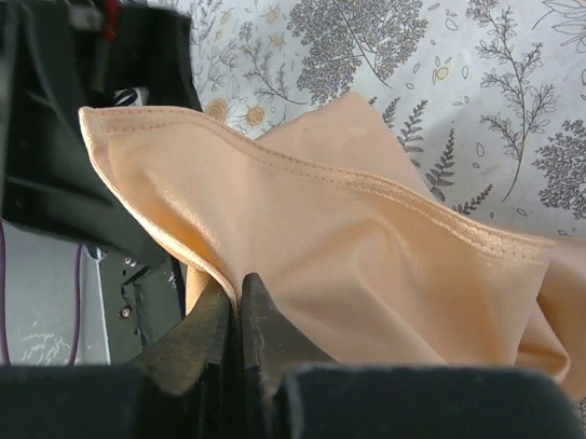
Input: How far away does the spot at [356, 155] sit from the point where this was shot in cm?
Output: 19.2
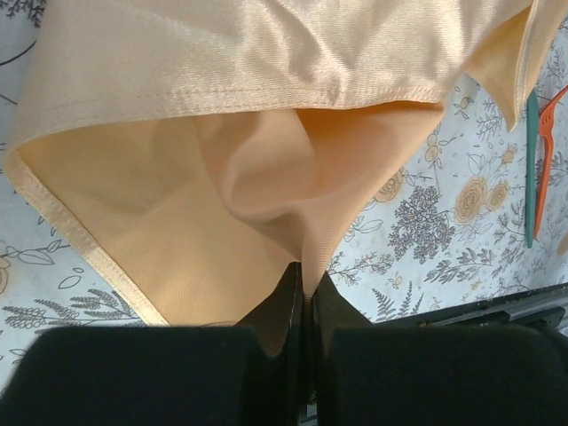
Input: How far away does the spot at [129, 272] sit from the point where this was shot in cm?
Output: 17.9
